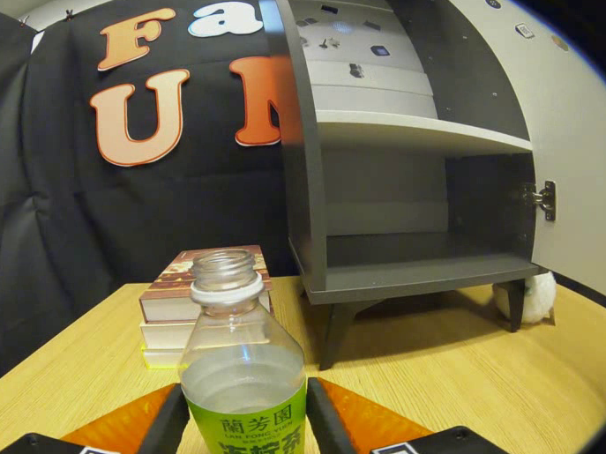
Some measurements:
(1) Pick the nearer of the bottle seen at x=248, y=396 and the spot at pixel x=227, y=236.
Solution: the bottle seen at x=248, y=396
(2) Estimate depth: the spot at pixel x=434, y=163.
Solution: approximately 56.8 cm
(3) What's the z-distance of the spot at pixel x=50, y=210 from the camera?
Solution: approximately 61.1 cm
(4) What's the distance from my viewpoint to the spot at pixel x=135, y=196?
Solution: approximately 69.2 cm
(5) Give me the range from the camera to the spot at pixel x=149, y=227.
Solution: approximately 71.2 cm
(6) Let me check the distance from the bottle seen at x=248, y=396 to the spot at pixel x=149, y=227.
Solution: approximately 74.5 cm
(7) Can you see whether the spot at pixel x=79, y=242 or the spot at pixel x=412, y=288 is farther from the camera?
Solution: the spot at pixel x=79, y=242
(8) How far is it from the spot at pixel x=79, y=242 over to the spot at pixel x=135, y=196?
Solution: approximately 30.2 cm
